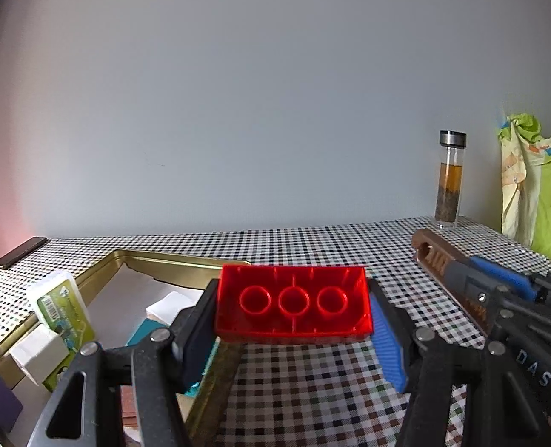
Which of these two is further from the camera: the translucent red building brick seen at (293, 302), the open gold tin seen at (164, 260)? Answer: The open gold tin.
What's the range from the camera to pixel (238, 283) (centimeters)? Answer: ~10.6 centimeters.
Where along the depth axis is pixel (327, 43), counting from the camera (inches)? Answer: ~16.2 inches.
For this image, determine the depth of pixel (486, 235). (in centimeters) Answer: ~43.5 centimeters.
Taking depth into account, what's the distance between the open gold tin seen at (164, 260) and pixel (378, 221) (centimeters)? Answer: ~43.9 centimeters.
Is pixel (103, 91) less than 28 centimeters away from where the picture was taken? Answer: No.
